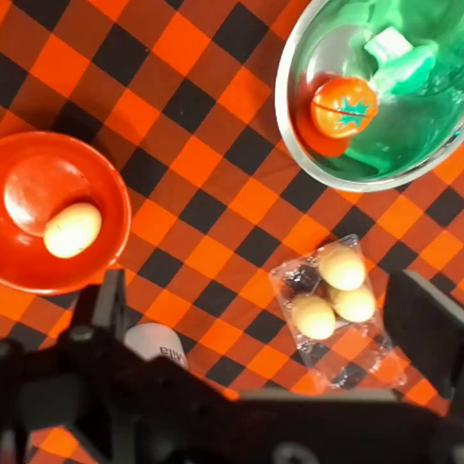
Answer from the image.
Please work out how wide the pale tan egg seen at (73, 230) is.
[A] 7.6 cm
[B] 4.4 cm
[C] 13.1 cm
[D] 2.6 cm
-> [B] 4.4 cm
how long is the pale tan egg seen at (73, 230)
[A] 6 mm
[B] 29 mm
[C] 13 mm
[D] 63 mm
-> [D] 63 mm
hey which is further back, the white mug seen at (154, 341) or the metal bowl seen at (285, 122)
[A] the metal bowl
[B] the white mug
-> [B] the white mug
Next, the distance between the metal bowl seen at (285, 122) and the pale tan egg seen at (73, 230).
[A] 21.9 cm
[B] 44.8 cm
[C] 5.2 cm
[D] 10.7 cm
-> [A] 21.9 cm
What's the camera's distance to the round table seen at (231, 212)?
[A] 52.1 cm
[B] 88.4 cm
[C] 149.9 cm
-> [A] 52.1 cm
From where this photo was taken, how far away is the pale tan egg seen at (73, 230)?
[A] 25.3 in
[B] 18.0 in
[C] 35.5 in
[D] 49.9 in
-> [B] 18.0 in
